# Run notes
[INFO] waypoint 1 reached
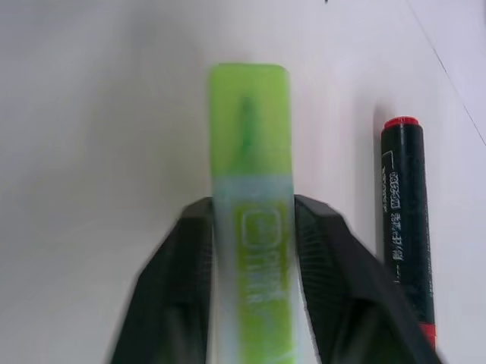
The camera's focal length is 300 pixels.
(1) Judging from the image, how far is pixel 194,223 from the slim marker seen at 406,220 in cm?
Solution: ~12.2 cm
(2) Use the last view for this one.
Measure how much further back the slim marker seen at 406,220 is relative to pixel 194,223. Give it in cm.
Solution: About 7.6 cm further away.
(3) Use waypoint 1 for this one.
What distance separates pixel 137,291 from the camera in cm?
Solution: Maybe 6.2 cm.
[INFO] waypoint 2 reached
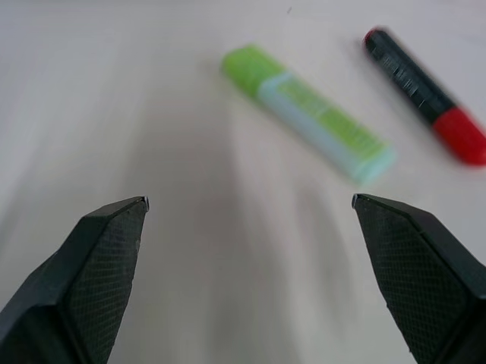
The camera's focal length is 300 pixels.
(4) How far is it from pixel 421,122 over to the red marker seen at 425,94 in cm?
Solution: I'd say 1.8 cm.
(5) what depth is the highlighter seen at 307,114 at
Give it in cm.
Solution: 16.3 cm, roughly.
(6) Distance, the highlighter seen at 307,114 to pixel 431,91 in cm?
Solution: Approximately 8.2 cm.
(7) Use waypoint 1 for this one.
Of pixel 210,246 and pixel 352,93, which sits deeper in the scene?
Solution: Pixel 352,93 is the farther one.
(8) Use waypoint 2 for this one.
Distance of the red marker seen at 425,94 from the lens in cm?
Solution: I'd estimate 18.0 cm.
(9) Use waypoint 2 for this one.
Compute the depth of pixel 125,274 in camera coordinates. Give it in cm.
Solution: The depth is 8.2 cm.
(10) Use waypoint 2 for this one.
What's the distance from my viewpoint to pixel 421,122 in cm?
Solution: It's 17.8 cm away.
